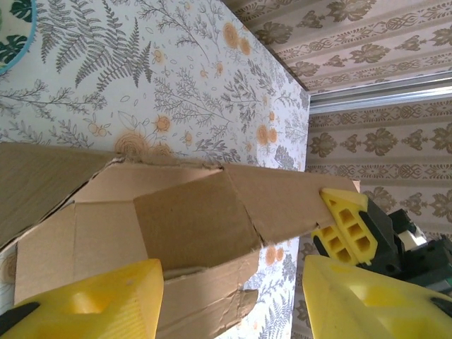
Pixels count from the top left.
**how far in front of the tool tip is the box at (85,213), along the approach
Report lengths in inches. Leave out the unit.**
5.8

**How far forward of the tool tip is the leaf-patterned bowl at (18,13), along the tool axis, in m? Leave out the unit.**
0.140

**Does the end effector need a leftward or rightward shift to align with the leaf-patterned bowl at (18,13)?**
left

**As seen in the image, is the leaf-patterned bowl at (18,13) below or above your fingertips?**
above

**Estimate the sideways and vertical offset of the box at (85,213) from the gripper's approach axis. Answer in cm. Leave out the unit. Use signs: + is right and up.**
[-13.9, -8.0]

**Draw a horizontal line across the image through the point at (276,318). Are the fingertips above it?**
yes

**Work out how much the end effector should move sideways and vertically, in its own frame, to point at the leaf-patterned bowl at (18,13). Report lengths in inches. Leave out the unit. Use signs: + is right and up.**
[-5.6, 3.4]

